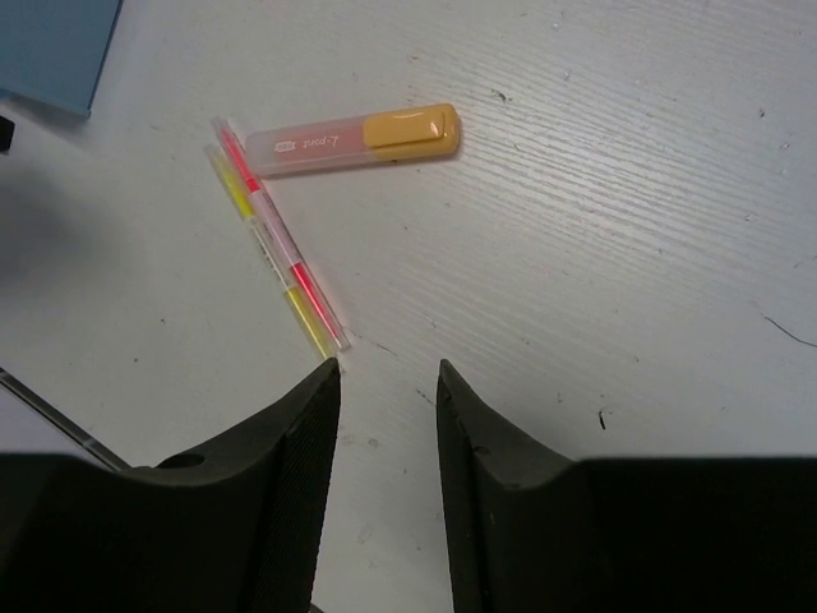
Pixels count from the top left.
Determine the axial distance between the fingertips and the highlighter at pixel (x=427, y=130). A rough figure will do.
136 mm
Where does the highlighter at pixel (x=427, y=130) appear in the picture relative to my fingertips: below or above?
above
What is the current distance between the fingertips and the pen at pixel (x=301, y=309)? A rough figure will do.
137 mm
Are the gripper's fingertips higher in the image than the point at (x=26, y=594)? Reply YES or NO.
YES
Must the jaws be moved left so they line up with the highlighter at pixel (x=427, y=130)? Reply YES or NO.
NO
